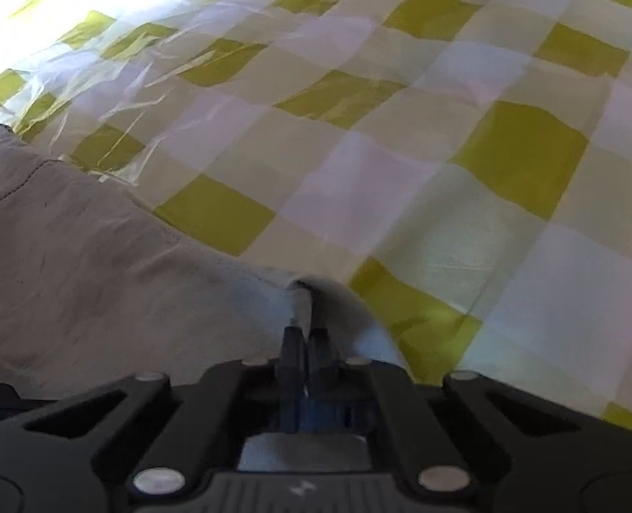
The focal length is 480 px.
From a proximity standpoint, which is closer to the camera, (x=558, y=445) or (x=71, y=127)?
(x=558, y=445)

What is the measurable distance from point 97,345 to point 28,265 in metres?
0.058

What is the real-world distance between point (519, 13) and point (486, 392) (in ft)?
0.975

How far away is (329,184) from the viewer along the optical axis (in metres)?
0.222

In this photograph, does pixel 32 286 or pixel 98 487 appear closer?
pixel 98 487

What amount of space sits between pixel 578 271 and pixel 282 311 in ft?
0.382

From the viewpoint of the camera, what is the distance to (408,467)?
0.060 metres

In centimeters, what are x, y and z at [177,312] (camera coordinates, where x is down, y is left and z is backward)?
(2.0, 4.9, -16.8)

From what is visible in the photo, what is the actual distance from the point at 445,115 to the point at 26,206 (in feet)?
0.702

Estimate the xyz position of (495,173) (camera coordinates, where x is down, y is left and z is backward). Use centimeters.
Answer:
(-3.6, -8.1, -20.6)

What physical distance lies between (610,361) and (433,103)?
157 millimetres

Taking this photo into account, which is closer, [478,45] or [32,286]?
[32,286]

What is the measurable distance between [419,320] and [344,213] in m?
0.059

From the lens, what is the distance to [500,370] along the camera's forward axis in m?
0.161

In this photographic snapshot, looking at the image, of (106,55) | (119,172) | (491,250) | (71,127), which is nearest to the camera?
(491,250)

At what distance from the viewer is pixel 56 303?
18.5 centimetres

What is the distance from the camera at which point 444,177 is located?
209 mm

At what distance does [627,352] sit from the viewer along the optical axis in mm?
151

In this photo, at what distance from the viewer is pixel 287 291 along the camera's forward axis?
6.09 inches

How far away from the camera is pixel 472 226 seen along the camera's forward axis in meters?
0.194

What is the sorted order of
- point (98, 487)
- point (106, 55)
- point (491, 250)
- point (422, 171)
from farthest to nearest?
point (106, 55)
point (422, 171)
point (491, 250)
point (98, 487)

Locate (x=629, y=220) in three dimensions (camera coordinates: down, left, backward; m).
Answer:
(-0.013, -0.136, -0.179)

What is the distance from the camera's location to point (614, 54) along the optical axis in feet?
0.783
